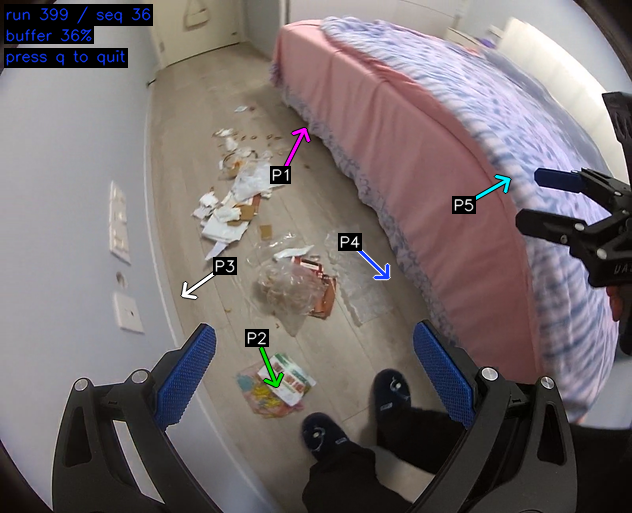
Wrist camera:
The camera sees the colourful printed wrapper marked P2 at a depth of 64.8 centimeters.
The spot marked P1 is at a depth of 106.6 centimeters.
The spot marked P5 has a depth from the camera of 33.7 centimeters.
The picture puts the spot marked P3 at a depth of 73.7 centimeters.
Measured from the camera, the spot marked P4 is 79.9 centimeters away.
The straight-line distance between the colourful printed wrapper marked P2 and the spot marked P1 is 108.3 centimeters.
